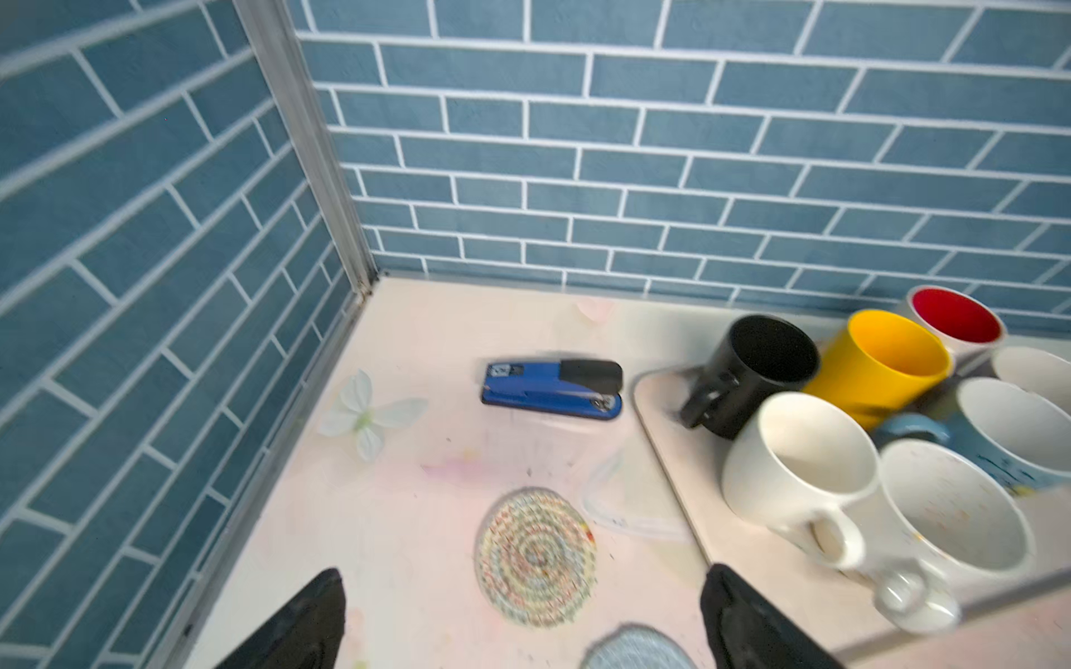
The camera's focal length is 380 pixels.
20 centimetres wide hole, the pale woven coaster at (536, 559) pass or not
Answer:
yes
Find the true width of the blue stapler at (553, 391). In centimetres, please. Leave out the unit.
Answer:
5.7
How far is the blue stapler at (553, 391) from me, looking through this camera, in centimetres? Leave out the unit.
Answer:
39.9
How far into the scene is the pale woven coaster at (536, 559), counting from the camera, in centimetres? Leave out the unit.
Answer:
33.3
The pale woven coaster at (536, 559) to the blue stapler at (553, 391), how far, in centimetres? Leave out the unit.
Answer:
15.0
